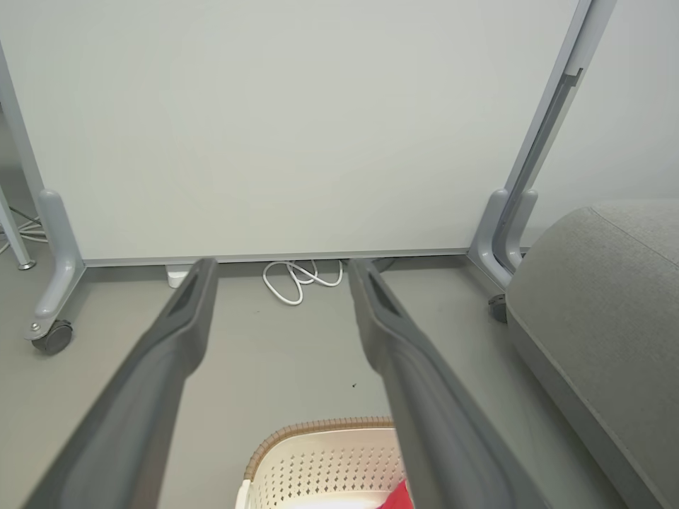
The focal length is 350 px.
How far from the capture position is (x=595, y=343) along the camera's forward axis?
0.507 meters

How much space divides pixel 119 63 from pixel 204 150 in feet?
0.613

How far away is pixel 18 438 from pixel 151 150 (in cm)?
50.1

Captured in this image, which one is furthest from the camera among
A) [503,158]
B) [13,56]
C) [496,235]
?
[496,235]

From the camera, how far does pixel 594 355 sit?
50.9 centimetres

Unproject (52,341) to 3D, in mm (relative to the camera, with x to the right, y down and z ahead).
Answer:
(-509, 158, 552)

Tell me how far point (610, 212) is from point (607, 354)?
20.8cm

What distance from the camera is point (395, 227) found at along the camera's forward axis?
2.679 feet

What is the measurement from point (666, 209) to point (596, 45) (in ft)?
1.146

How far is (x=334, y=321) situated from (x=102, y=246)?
512 mm

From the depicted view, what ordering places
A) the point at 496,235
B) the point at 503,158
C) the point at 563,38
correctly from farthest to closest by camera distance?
the point at 496,235, the point at 503,158, the point at 563,38

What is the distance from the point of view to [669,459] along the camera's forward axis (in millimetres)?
410

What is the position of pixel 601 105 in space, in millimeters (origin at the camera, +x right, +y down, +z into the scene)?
(538, -307, 751)

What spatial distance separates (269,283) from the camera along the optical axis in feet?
2.646

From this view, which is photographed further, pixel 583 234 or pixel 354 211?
pixel 354 211

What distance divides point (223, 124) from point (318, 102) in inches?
6.84

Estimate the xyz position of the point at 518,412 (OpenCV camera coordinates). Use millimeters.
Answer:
(306, 272, 634)

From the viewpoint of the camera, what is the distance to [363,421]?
0.401m

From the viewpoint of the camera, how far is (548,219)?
91.9 centimetres

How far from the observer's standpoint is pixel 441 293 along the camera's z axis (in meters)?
0.870

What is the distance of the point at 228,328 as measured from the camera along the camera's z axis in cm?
68.0

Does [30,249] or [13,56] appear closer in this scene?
[13,56]

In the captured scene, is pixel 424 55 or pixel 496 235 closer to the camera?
pixel 424 55
